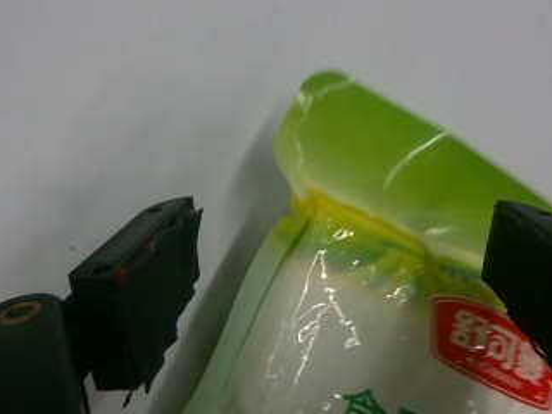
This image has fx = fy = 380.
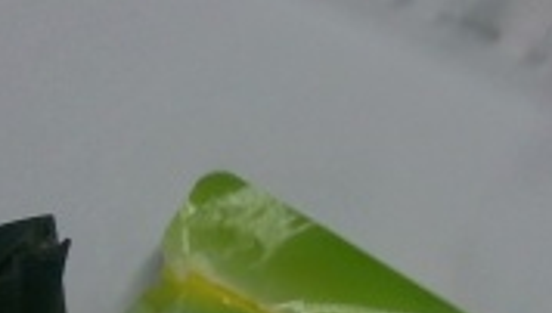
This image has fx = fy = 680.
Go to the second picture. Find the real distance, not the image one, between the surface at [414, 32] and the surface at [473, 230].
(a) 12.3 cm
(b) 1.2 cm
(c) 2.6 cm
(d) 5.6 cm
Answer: a
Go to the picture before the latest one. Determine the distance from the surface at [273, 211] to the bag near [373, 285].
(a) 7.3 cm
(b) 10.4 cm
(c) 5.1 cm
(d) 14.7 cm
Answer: c
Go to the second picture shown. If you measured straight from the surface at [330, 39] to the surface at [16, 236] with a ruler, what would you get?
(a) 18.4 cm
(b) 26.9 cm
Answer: b
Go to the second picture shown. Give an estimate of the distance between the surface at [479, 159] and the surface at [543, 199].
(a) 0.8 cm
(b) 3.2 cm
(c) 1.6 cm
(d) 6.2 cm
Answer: b
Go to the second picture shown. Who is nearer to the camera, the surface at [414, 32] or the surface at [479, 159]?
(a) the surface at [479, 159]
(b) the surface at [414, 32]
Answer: a
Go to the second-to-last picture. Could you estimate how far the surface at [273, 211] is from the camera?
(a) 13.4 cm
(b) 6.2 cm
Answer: a
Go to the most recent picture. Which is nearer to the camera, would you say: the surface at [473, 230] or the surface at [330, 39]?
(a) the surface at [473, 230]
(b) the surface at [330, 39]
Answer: a
